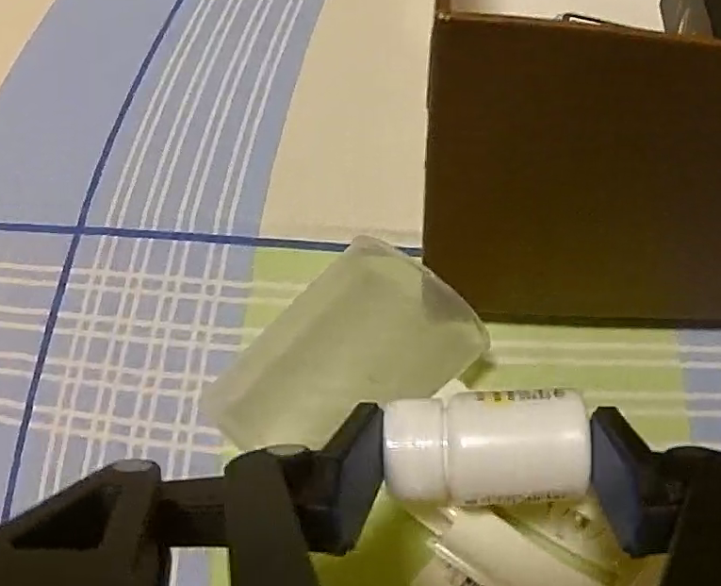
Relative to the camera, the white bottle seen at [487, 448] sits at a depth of 14.0 centimetres.
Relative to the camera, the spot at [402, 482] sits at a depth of 14.2 centimetres.
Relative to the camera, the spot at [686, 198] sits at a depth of 15.9 centimetres.
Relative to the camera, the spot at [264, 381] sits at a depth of 20.8 centimetres.
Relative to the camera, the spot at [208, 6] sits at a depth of 30.8 centimetres.
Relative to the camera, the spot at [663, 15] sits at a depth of 28.5 centimetres.
